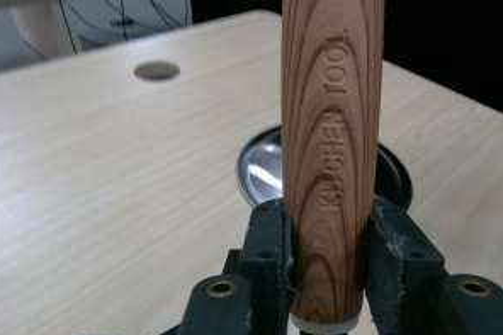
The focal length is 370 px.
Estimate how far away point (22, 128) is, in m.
0.313
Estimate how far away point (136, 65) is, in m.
0.414
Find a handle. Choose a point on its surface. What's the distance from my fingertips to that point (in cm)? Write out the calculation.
Where the fingertips would meet: pixel (327, 228), depth: about 11.4 cm
Handle: pixel (330, 160), depth: about 8.9 cm
Ahead = object depth - fingertip depth = 8.9 - 11.4 = -2.5 cm
Right of the fingertips: about -0.1 cm
Down from the fingertips: about -1.8 cm
Distance = sqrt(ahead^2 + right^2 + down^2) = sqrt((-2.5)^2 + (-0.1)^2 + (-1.8)^2) = 3.1 cm
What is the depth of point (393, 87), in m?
0.451
